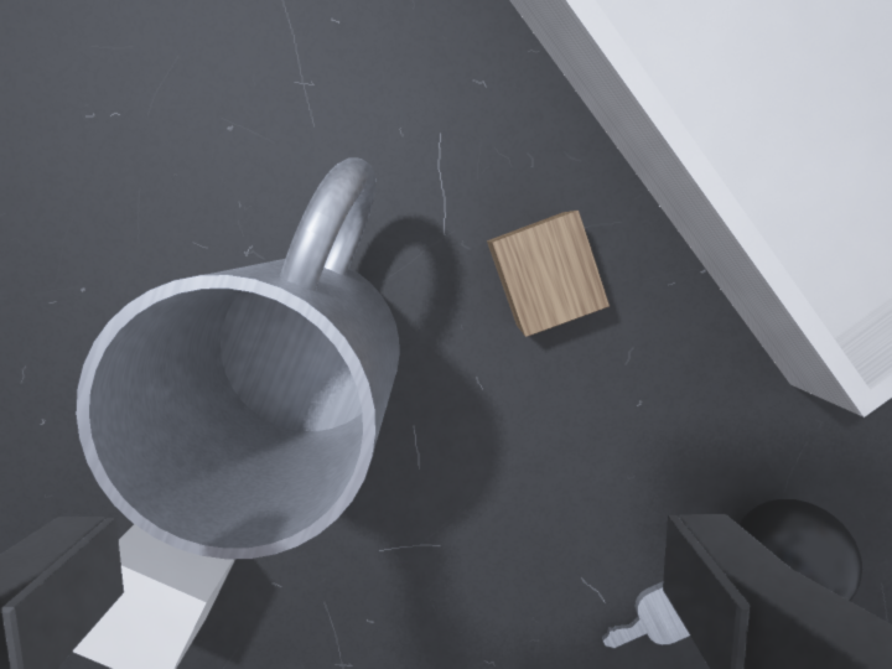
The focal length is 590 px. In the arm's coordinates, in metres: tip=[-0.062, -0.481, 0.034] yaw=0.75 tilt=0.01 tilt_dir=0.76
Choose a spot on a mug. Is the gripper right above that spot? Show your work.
Mug: pixel (247, 390)
Spot straight below the gripper: (416, 384)
Gap right in the image ≈ -0.066 m
Gap up in the image ≈ -0.001 m
Image right, in the arm's axes = (cos(yaw), sin(yaw)) = (cos(0.75), sin(0.75)) = (0.732, 0.682)
Image up, in the arm's axes = (-sin(yaw), cos(yaw)) = (-0.682, 0.732)
Move = gap right × image right + gap up × image up = -0.066 × (0.732, 0.682) + (-0.001) × (-0.682, 0.732) = (-0.048, -0.046) m
Goal = tip + move = (-0.062, -0.481) + (-0.048, -0.046) = (-0.110, -0.527) m
Length of the move = √((-0.048)² + (-0.046)²) = 0.066 m
Lined up (within 0.02 m)? 0.066 ≥ 0.02, so no
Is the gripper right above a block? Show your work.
Block: pixel (548, 273)
Spot straight below the gripper: (416, 384)
Gap right in the image ≈ 0.047 m
Gap up in the image ≈ 0.046 m
Image right, in the arm's axes = (cos(yaw), sin(yaw)) = (cos(0.75), sin(0.75)) = (0.732, 0.682)
Image up, in the arm's axes = (-sin(yaw), cos(yaw)) = (-0.682, 0.732)
Move = gap right × image right + gap up × image up = 0.047 × (0.732, 0.682) + 0.046 × (-0.682, 0.732) = (0.003, 0.066) m
Goal = tip + move = (-0.062, -0.481) + (0.003, 0.066) = (-0.059, -0.415) m
Length of the move = √(0.003² + 0.066²) = 0.066 m
Lined up (within 0.02 m)? 0.066 ≥ 0.02, so no
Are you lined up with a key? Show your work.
Key: pixel (649, 621)
Spot straight below the gripper: (416, 384)
Gap right in the image ≈ 0.099 m
Gap up in the image ≈ -0.105 m
Image right, in the arm's axes = (cos(yaw), sin(yaw)) = (cos(0.75), sin(0.75)) = (0.732, 0.682)
Image up, in the arm's axes = (-sin(yaw), cos(yaw)) = (-0.682, 0.732)
Move = gap right × image right + gap up × image up = 0.099 × (0.732, 0.682) + (-0.105) × (-0.682, 0.732) = (0.144, -0.009) m
Goal = tip + move = (-0.062, -0.481) + (0.144, -0.009) = (0.082, -0.490) m
Length of the move = √(0.144² + (-0.009)²) = 0.144 m
Lined up (within 0.02 m)? 0.144 ≥ 0.02, so no
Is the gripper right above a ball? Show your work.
Ball: pixel (808, 543)
Spot straight below the gripper: (416, 384)
Gap right in the image ≈ 0.141 m
Gap up in the image ≈ -0.049 m
Image right, in the arm's axes = (cos(yaw), sin(yaw)) = (cos(0.75), sin(0.75)) = (0.732, 0.682)
Image up, in the arm's axes = (-sin(yaw), cos(yaw)) = (-0.682, 0.732)
Move = gap right × image right + gap up × image up = 0.141 × (0.732, 0.682) + (-0.049) × (-0.682, 0.732) = (0.137, 0.060) m
Goal = tip + move = (-0.062, -0.481) + (0.137, 0.060) = (0.075, -0.421) m
Length of the move = √(0.137² + 0.060²) = 0.150 m
Lined up (within 0.02 m)? 0.150 ≥ 0.02, so no
